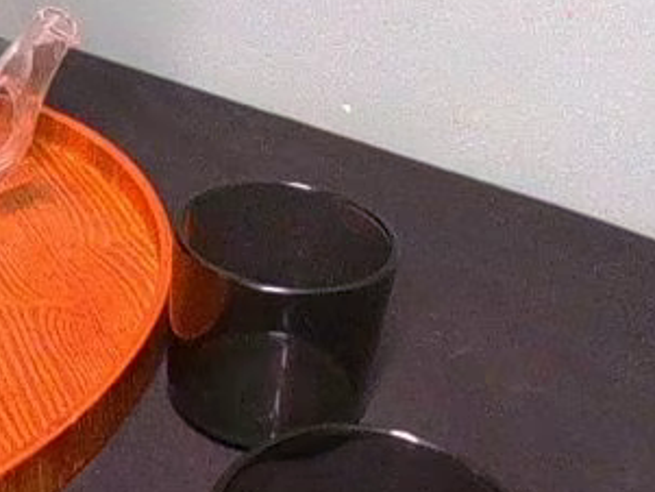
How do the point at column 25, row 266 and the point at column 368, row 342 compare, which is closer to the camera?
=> Going with the point at column 368, row 342.
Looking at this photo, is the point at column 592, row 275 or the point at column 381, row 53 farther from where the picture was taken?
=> The point at column 381, row 53 is further away.
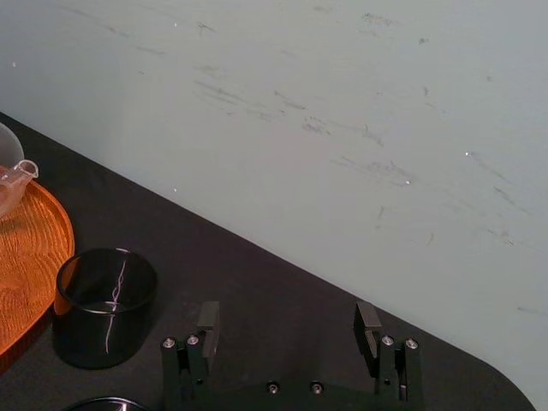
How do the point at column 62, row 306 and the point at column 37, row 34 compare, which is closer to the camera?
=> Going with the point at column 62, row 306.
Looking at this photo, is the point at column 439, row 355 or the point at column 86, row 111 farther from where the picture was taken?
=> The point at column 86, row 111 is further away.
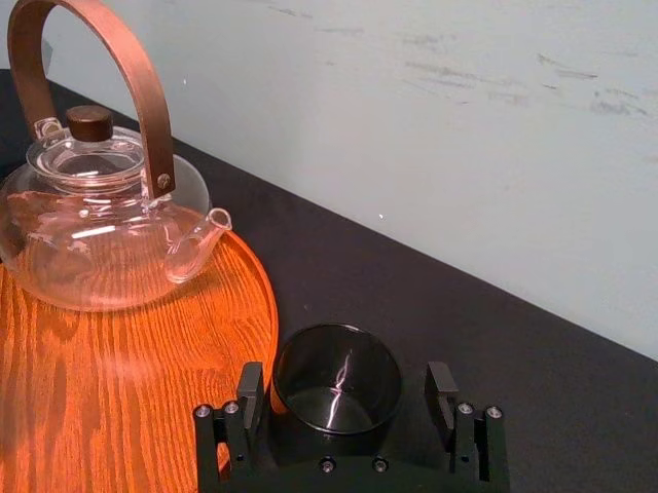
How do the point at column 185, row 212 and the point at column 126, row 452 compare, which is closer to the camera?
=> Going with the point at column 126, row 452.
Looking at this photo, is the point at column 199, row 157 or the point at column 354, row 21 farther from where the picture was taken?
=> The point at column 199, row 157 is further away.
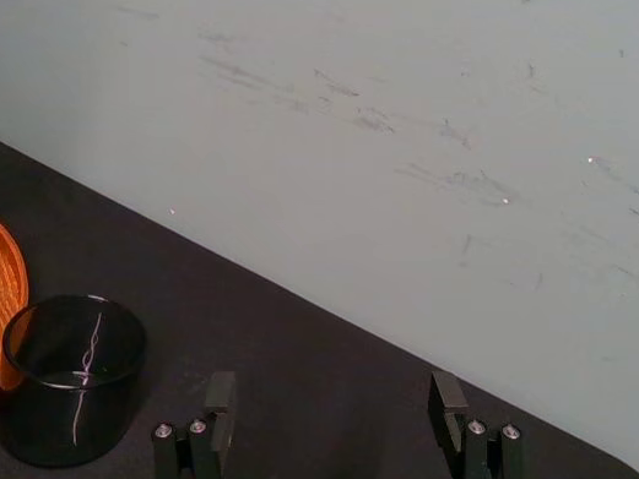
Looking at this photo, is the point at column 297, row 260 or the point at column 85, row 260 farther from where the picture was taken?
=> The point at column 297, row 260 is further away.
